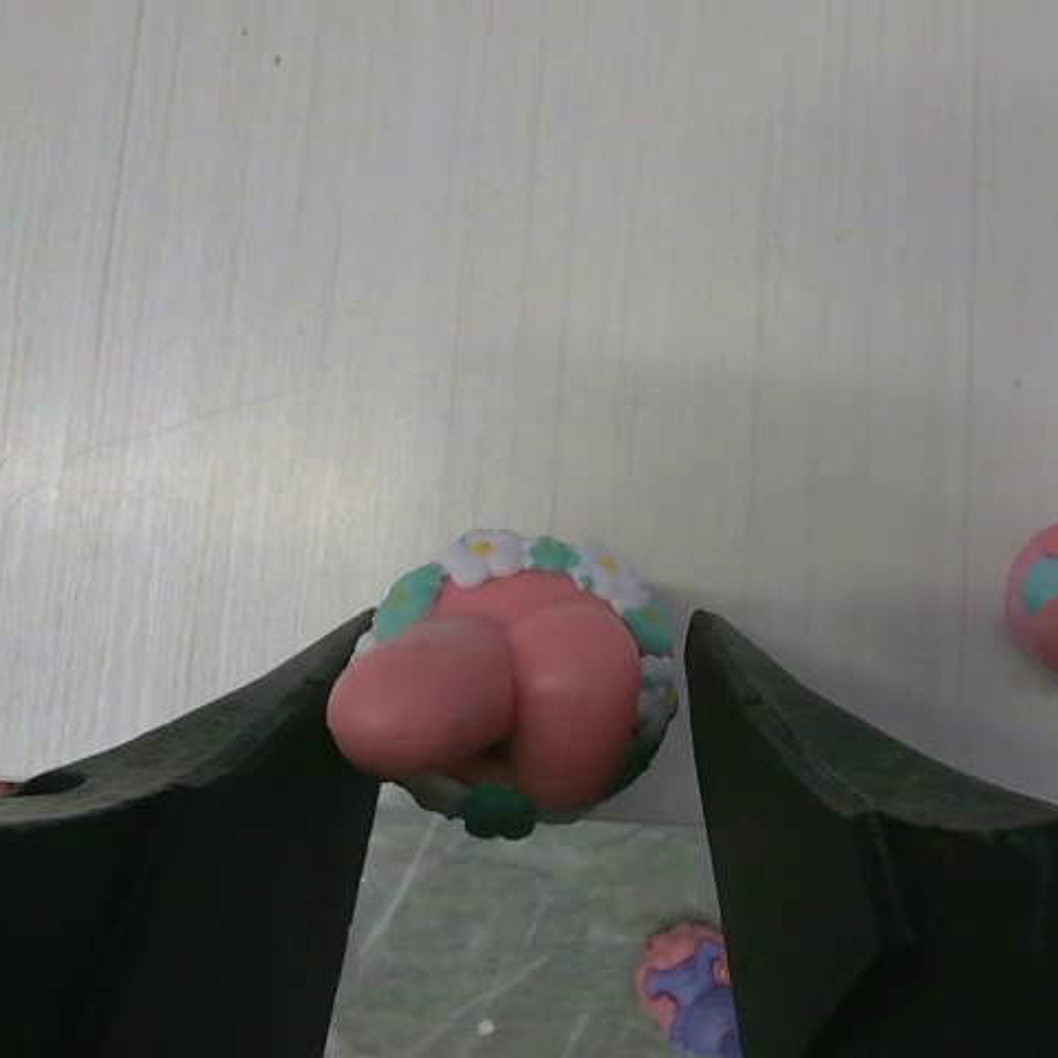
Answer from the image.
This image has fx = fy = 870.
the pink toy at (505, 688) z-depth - 4in
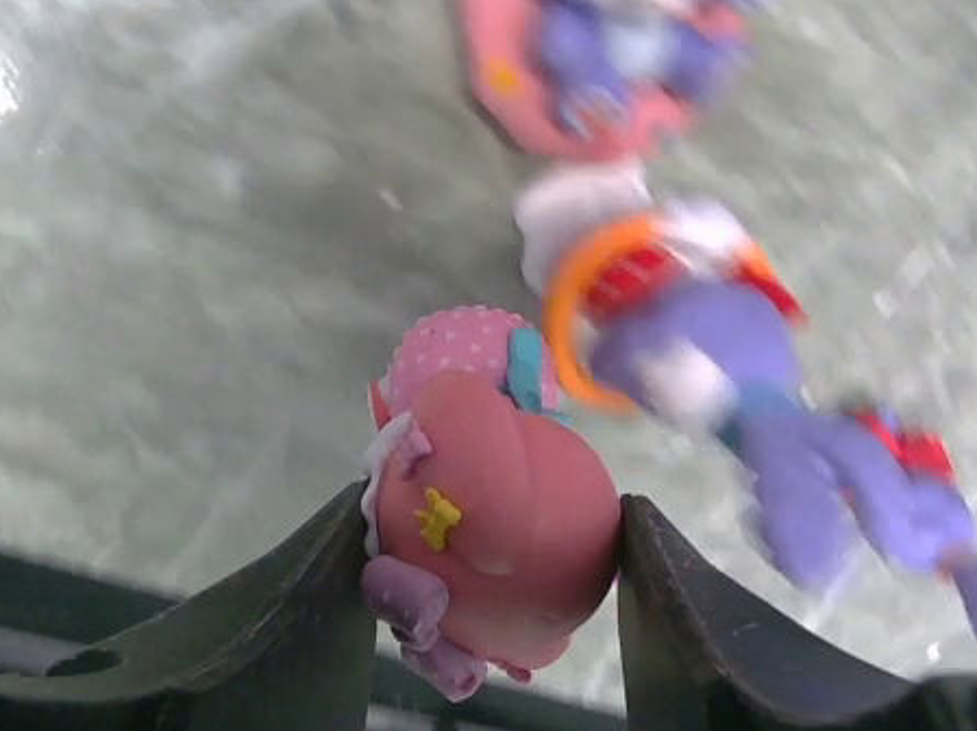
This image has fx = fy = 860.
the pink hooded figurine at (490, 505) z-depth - 5in
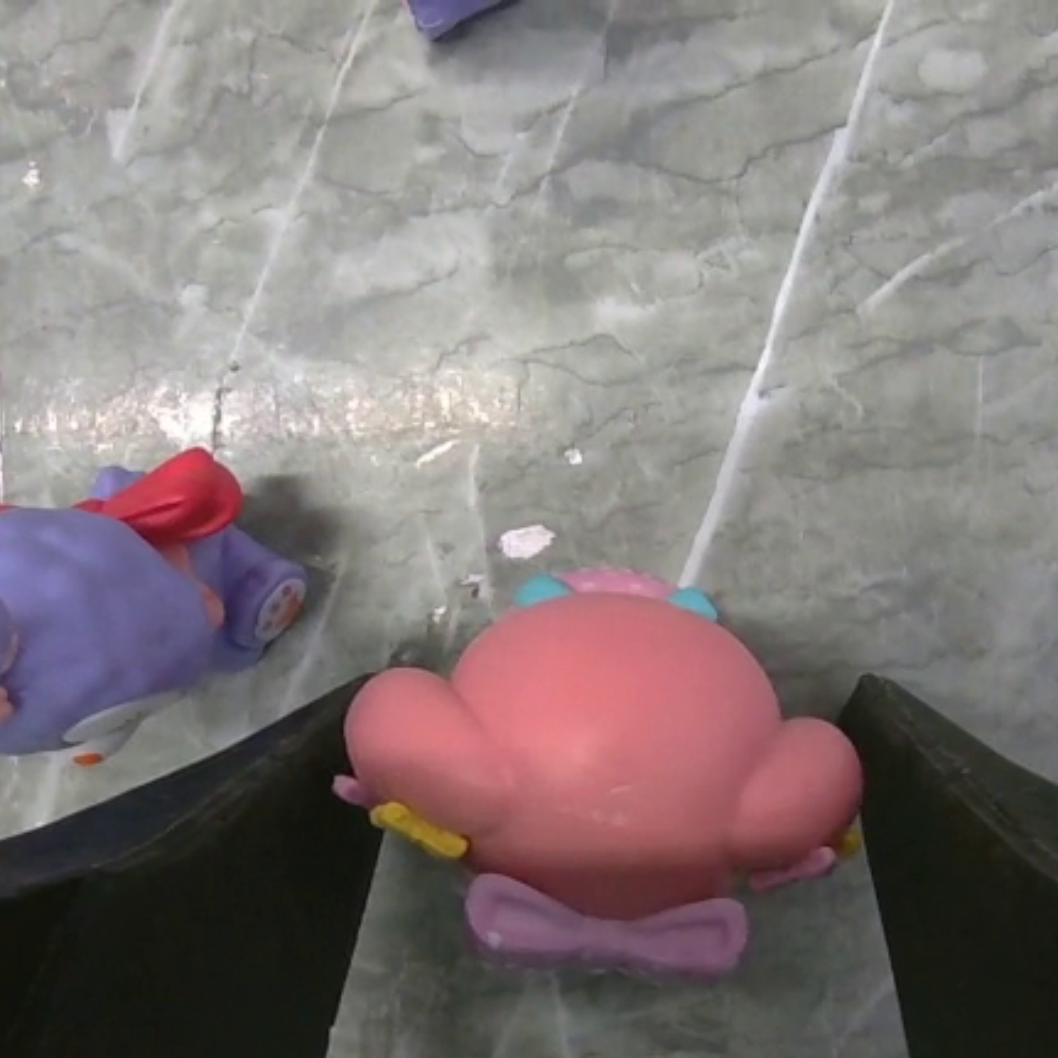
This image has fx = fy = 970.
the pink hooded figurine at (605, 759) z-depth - 4in
